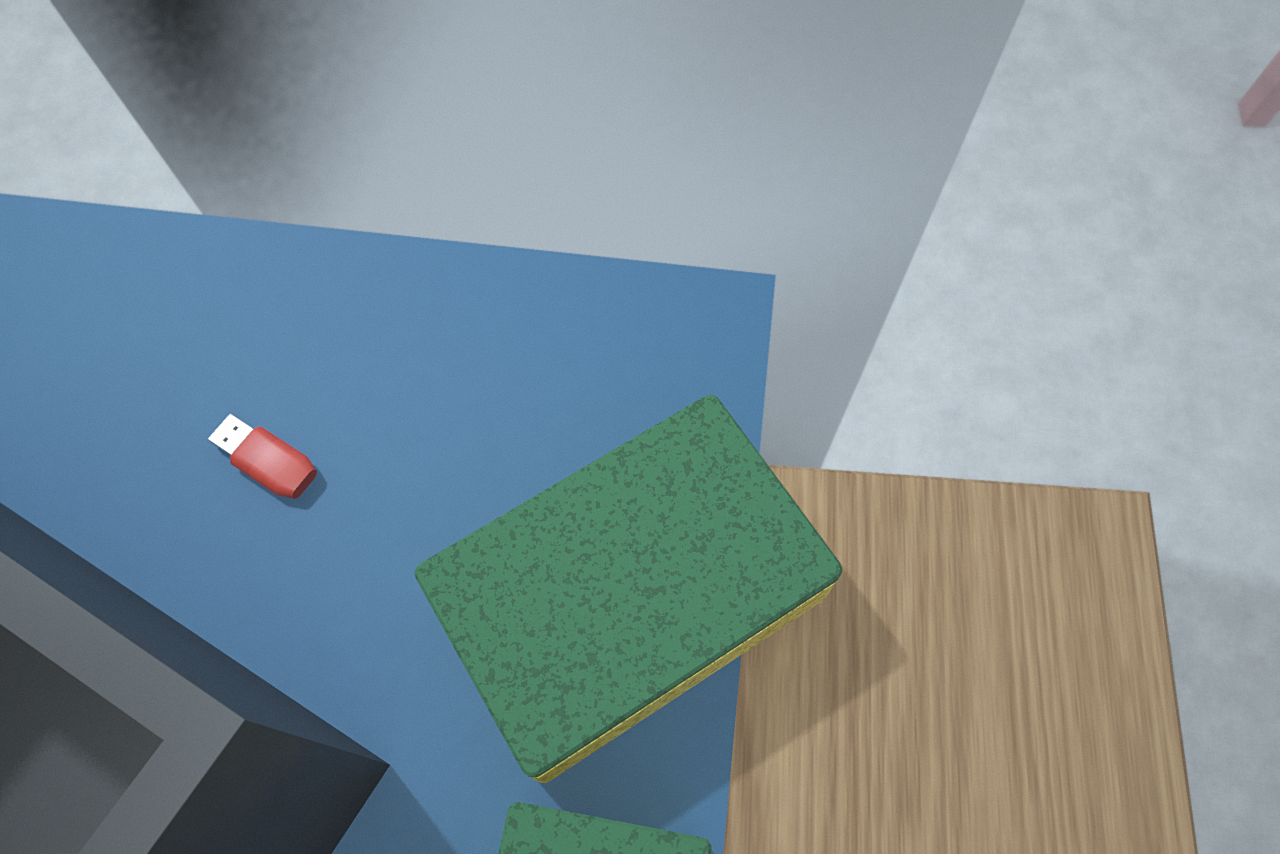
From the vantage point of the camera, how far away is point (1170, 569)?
49.41 inches

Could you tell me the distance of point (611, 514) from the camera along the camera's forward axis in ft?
1.01

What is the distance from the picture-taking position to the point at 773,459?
1.22 metres

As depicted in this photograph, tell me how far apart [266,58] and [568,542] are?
497 millimetres

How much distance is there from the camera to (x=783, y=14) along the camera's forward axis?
0.58 meters

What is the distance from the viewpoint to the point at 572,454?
0.35 m

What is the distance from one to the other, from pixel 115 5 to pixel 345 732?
528 millimetres

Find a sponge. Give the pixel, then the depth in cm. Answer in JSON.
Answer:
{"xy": [626, 585], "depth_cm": 29.8}

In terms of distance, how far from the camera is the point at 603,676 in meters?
0.29

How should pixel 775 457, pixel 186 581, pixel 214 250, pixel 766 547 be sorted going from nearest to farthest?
pixel 766 547 < pixel 186 581 < pixel 214 250 < pixel 775 457

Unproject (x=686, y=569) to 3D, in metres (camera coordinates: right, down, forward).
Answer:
(0.014, 0.044, 0.300)

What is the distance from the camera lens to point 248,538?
1.118 feet

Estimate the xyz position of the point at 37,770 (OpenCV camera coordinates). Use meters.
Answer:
(-0.191, 0.109, 0.308)

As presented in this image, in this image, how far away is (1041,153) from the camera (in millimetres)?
1522

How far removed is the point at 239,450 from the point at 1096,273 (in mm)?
1382

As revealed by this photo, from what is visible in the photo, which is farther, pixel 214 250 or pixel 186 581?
pixel 214 250

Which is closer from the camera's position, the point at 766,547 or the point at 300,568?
the point at 766,547

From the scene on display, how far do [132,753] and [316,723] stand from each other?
71 millimetres
